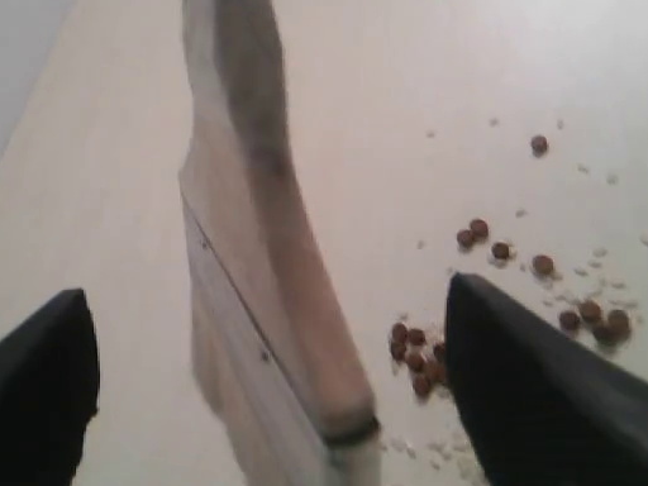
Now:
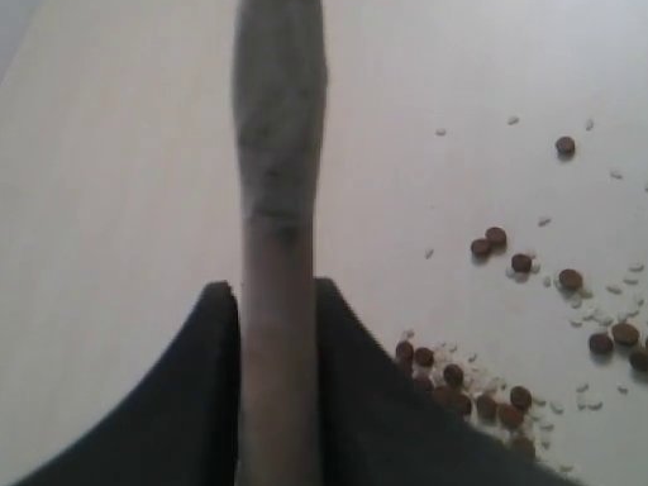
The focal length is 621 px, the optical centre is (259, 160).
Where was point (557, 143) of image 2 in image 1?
[532, 141]
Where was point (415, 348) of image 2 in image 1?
[408, 329]
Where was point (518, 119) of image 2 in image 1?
[498, 121]
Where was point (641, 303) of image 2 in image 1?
[603, 283]
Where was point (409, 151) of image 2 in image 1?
[401, 152]
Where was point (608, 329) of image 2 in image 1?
[575, 307]
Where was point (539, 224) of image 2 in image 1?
[517, 215]
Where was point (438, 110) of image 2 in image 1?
[427, 114]
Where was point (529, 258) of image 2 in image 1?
[507, 246]
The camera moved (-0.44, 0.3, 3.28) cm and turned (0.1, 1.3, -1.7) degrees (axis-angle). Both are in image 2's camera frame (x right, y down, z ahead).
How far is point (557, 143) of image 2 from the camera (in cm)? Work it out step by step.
Match in image 1: (532, 141)
Lens distortion: small
With the camera's turn undone = (532, 141) rotated by (-0.1, -1.3, 1.7) degrees = (516, 150)
Parallax in x = 516 - 557 = -41 px
Pixels from centre = 516 - 259 = 257 px
Depth = (focal length · move right - pixels from centre · move ahead) / parallax = (621 · (-0.44) - 257 · 3.28) / (-41) = (-273.24 - 842.96) / (-41) = -1116.2 / (-41) = 27.2 cm
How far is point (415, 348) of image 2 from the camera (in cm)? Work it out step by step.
Match in image 1: (408, 329)
Lens distortion: small
With the camera's turn undone = (408, 329) rotated by (-0.1, -1.3, 1.7) degrees = (388, 333)
Parallax in x = 388 - 415 = -27 px
Pixels from centre = 388 - 259 = 129 px
Depth = (focal length · move right - pixels from centre · move ahead) / parallax = (621 · (-0.44) - 129 · 3.28) / (-27) = (-273.24 - 423.12) / (-27) = -696.36 / (-27) = 25.8 cm
